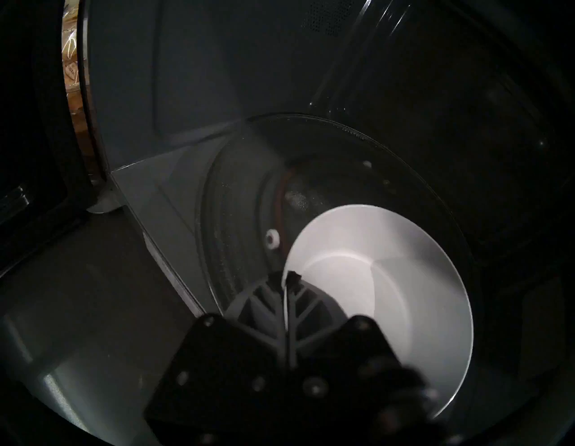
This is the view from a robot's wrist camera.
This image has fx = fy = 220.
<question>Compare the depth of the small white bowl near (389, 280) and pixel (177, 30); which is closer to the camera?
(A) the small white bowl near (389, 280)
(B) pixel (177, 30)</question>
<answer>B</answer>
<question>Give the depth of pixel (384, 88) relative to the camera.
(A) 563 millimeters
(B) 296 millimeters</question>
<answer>B</answer>
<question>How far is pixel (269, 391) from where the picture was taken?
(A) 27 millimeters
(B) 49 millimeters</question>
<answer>B</answer>
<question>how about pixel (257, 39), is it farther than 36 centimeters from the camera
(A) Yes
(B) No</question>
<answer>B</answer>
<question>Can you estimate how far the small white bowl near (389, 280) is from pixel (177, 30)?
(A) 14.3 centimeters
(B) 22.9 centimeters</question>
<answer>B</answer>
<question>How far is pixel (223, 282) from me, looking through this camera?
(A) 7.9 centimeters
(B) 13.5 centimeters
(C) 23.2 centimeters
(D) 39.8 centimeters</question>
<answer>B</answer>
